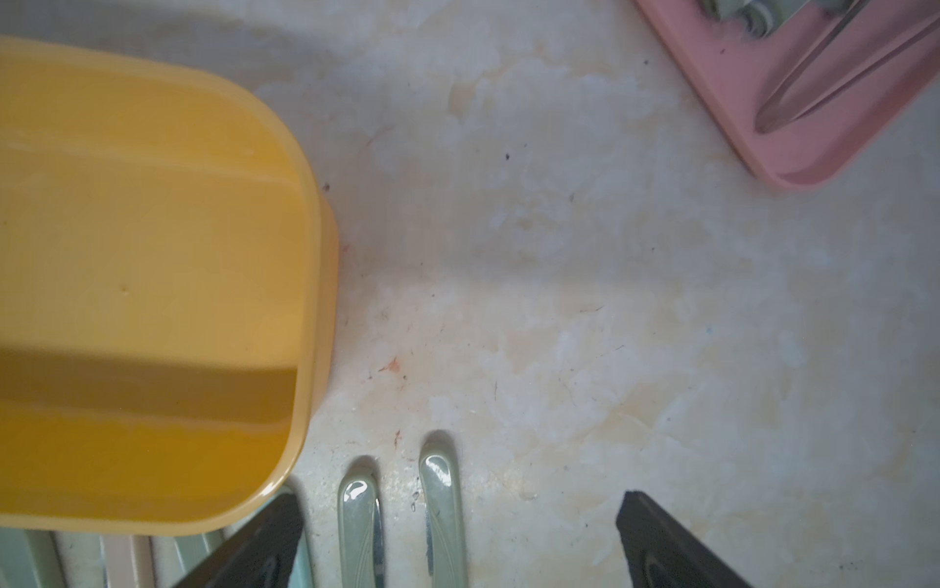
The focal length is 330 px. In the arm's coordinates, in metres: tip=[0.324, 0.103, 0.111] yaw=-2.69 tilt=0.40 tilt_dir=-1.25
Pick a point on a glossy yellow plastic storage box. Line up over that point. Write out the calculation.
Glossy yellow plastic storage box: at (168, 225)
Spot straight below the gripper: (456, 385)
Gap right in the image ~ -0.154 m
Gap up in the image ~ 0.084 m
Image right, in the arm's axes = (cos(yaw), sin(yaw)) = (cos(-2.69), sin(-2.69)) = (-0.900, -0.436)
Image up, in the arm's axes = (-sin(yaw), cos(yaw)) = (0.436, -0.900)
Move = gap right * image right + gap up * image up = -0.154 * (-0.900, -0.436) + 0.084 * (0.436, -0.900) = (0.175, -0.008) m
Target = tip + move = (0.324, 0.103) + (0.175, -0.008) = (0.499, 0.095) m
Length of the move = sqrt(0.175**2 + (-0.008)**2) = 0.175 m
Lined up already (within 0.02 m)? 0.175 >= 0.02, so no
